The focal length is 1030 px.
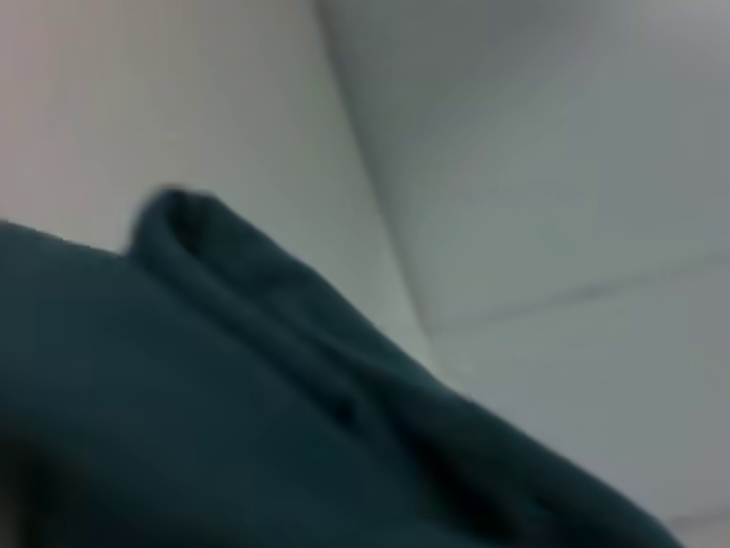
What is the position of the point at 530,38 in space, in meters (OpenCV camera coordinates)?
(0.147, -0.211, 0.923)

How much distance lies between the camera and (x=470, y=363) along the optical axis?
1.107 meters

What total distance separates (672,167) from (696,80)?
0.087 meters

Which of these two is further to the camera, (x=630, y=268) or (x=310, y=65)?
(x=630, y=268)

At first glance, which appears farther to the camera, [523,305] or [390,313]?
[523,305]

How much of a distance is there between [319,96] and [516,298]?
0.342 meters

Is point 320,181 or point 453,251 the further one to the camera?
point 453,251

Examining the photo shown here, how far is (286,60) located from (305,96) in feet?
0.139

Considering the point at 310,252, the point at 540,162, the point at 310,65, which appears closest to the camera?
the point at 310,252

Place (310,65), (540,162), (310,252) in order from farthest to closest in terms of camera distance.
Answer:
1. (540,162)
2. (310,65)
3. (310,252)

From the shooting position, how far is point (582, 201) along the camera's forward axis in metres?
1.002

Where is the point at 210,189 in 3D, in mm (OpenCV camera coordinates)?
(-76, -42, 514)

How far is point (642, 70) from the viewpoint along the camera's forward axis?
934mm

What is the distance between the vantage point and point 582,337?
1.087m

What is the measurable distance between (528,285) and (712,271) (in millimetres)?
185

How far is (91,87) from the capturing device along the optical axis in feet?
1.331

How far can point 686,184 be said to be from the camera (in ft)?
3.249

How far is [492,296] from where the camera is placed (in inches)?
41.78

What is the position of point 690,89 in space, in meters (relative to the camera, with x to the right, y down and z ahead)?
(0.297, -0.169, 0.942)

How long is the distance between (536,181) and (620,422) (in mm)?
323

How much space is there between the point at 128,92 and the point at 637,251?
27.44 inches

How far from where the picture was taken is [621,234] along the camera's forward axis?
1.019 metres

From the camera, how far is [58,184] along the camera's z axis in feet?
1.179
